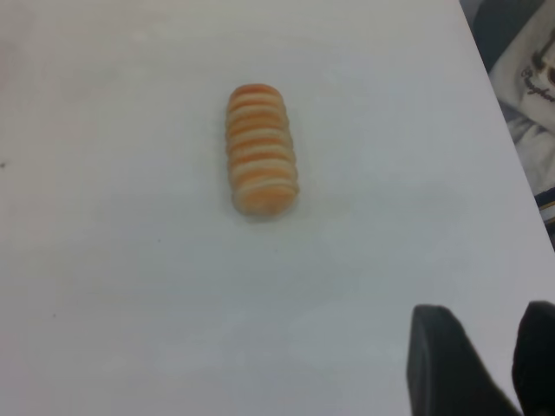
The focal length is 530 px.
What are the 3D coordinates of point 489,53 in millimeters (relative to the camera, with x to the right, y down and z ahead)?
(314, -231, 771)

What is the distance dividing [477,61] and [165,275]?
0.421m

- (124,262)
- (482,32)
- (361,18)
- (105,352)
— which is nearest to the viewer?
(105,352)

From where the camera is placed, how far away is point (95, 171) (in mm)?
507

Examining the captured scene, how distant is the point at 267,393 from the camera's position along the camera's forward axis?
15.91 inches

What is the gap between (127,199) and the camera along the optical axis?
491 millimetres

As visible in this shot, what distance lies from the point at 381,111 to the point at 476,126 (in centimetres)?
9.9

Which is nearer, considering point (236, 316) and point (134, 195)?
point (236, 316)

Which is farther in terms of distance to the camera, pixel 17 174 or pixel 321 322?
pixel 17 174

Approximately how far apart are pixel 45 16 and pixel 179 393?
465 mm

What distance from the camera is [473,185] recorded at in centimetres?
51.3

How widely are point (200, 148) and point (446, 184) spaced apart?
242mm

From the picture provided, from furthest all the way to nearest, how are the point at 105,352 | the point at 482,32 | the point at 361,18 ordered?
the point at 482,32, the point at 361,18, the point at 105,352

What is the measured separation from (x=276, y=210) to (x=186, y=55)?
0.235 m

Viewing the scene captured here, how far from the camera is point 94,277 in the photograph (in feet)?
1.474

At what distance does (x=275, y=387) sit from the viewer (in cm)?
40.7

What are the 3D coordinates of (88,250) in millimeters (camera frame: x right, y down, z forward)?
(-161, 34, 462)

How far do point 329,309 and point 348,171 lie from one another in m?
0.146

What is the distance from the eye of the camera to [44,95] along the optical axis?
554 mm

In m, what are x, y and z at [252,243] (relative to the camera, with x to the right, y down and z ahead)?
(-0.018, 0.028, 0.471)

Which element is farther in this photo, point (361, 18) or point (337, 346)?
point (361, 18)

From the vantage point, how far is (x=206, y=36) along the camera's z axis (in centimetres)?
61.0

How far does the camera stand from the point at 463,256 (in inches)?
18.57
